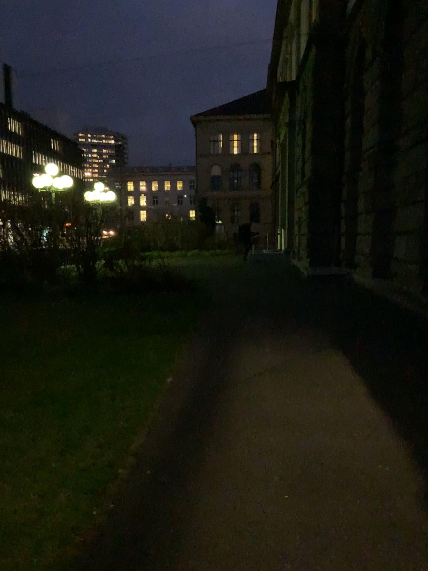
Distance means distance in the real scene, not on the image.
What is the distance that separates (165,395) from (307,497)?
1878 millimetres

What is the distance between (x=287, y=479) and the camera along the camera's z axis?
9.04 ft

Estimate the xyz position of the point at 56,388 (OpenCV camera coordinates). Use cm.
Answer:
(-142, 98, 427)

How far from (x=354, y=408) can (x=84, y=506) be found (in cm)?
220

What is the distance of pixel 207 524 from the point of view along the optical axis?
238cm

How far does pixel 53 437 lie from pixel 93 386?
3.43 ft

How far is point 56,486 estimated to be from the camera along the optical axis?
8.85 ft

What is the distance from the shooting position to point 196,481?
109 inches

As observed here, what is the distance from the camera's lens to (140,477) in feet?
9.27

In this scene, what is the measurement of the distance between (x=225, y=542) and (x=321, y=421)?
1486 millimetres

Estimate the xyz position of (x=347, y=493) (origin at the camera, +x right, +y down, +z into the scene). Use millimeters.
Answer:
(742, 1176, 2604)

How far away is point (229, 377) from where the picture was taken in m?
4.62

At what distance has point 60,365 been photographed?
4.88 meters

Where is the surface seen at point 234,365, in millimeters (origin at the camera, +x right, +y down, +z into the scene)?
(219, 905, 4945)

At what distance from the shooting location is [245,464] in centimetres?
295

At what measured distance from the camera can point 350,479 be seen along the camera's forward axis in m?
2.73
